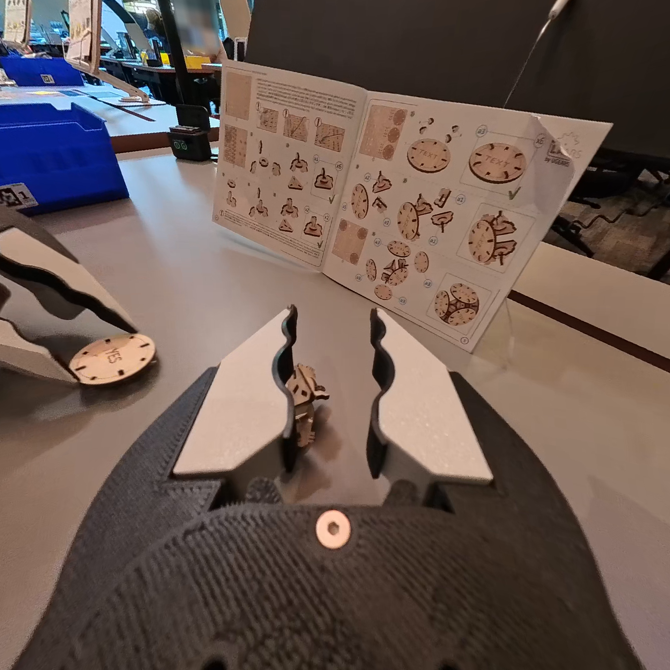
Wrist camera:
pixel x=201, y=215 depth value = 428 mm
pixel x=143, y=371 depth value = 218 mm
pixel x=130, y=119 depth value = 799 mm
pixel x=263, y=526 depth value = 50 mm
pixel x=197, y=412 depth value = 77 mm
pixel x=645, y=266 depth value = 1746 mm
